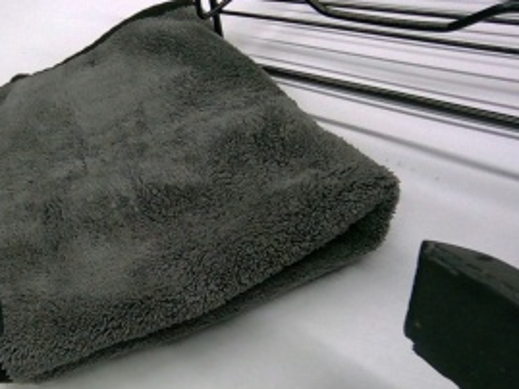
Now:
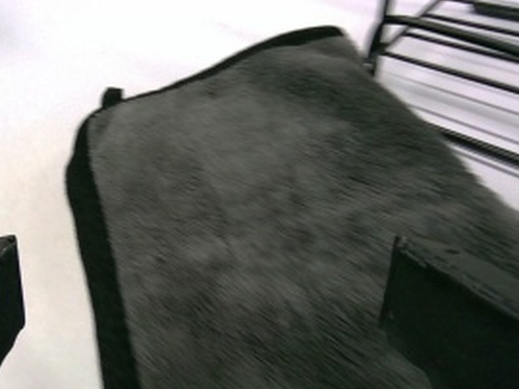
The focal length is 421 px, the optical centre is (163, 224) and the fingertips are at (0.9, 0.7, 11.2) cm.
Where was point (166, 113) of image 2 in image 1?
[53, 81]
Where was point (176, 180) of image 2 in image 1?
[52, 125]
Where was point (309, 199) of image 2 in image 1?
[151, 123]
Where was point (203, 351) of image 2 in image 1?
[49, 233]
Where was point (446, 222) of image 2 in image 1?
[242, 118]
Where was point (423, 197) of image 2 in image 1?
[234, 107]
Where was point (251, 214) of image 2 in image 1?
[105, 139]
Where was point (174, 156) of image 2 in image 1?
[53, 109]
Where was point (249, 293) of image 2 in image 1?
[91, 190]
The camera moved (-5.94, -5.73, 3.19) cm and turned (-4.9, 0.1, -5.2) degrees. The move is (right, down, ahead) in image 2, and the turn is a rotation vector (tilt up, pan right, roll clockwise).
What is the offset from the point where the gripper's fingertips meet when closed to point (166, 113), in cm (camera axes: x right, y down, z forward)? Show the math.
In image 1: (53, 81)
Lens distortion: small
Without the rotation = (53, 81) rotated by (4.9, -0.1, 5.2) degrees = (64, 30)
Disparity in x = 64 - 166 = -102 px
Pixels from centre = 64 - 163 = -99 px
Depth = (focal length * move right - pixels from centre * move ahead) / disparity = (421 * (-5.94) - (-99) * 3.19) / (-102) = (-2500.74 - (-315.81)) / (-102) = -2184.93 / (-102) = 21.4 cm
Right of the camera = (x - centre x) * depth / focal length = (166 - 163) * 21.4 / 421 = 0.2 cm
Down from the camera = (y - centre y) * depth / focal length = (113 - 224) * 21.4 / 421 = -5.6 cm
Offset = (right, down, depth) - fingertips = (0.2, -5.6, 21.4) - (0.9, 0.7, 11.2) = (-0.7, -6.3, 10.2) cm
Is that point where the fingertips would close? no
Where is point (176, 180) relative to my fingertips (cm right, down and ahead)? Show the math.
In image 1: (52, 125)
Lens distortion: small
Without the rotation = (52, 125) rotated by (4.9, -0.1, 5.2) degrees = (60, 76)
Disparity in x = 60 - 176 = -116 px
Pixels from centre = 60 - 163 = -103 px
Depth = (focal length * move right - pixels from centre * move ahead) / disparity = (421 * (-5.94) - (-103) * 3.19) / (-116) = (-2500.74 - (-328.57)) / (-116) = -2172.17 / (-116) = 18.7 cm
Right of the camera = (x - centre x) * depth / focal length = (176 - 163) * 18.7 / 421 = 0.6 cm
Down from the camera = (y - centre y) * depth / focal length = (180 - 224) * 18.7 / 421 = -2.0 cm
Offset = (right, down, depth) - fingertips = (0.6, -2.0, 18.7) - (0.9, 0.7, 11.2) = (-0.3, -2.7, 7.5) cm
Is that point where the fingertips would close? no
